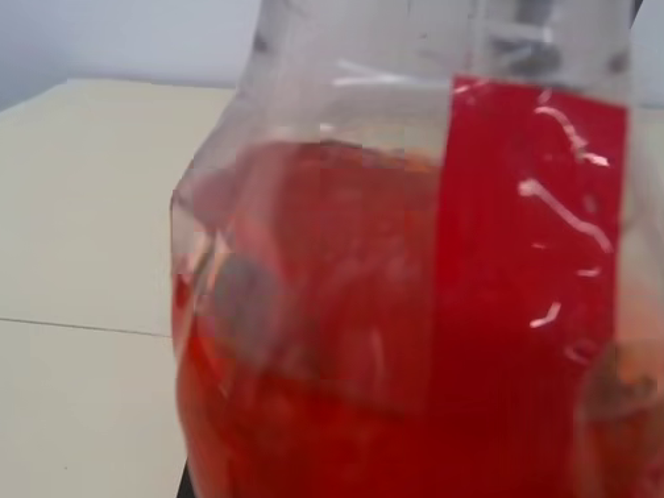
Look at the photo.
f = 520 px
The nearer to the camera, of the spot at (428,482) and the spot at (132,281), is the spot at (428,482).
The spot at (283,470) appears at a camera distance of 88 millimetres.
Depth-wise, of the spot at (405,485) and the spot at (618,440), the nearer is the spot at (405,485).
